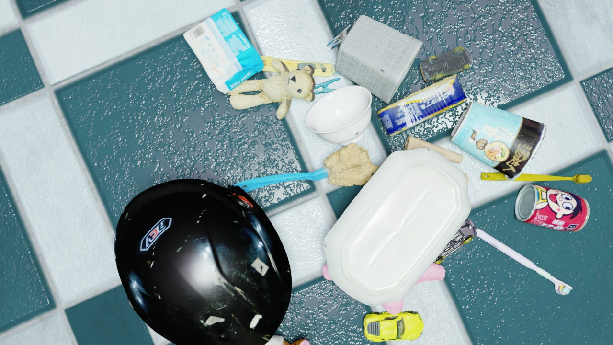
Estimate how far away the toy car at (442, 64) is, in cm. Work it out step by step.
Edges: (421, 73), (470, 54)
Actual span: about 9.3 cm
Span in the image = sqrt((470 - 421)^2 + (73 - 54)^2) = 53 px
Focal length: about 440 px
Distance from the camera = focal length * actual span / span in the image = 440 * 9.3 / 53 = 77.2 cm
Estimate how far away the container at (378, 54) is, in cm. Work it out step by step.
Edges: (344, 37), (406, 74)
Actual span: about 12.1 cm
Span in the image = sqrt((406 - 344)^2 + (74 - 37)^2) = 72 px
Distance from the camera = focal length * actual span / span in the image = 440 * 12.1 / 72 = 73.9 cm
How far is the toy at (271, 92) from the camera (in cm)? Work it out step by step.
Edges: (239, 109), (312, 66)
Actual span: about 14.6 cm
Span in the image = sqrt((312 - 239)^2 + (109 - 66)^2) = 85 px
Distance from the camera = focal length * actual span / span in the image = 440 * 14.6 / 85 = 75.6 cm
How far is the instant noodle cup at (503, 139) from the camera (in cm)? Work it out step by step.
Edges: (462, 113), (533, 156)
Actual span: about 13.9 cm
Span in the image = sqrt((533 - 462)^2 + (156 - 113)^2) = 83 px
Distance from the camera = focal length * actual span / span in the image = 440 * 13.9 / 83 = 73.7 cm
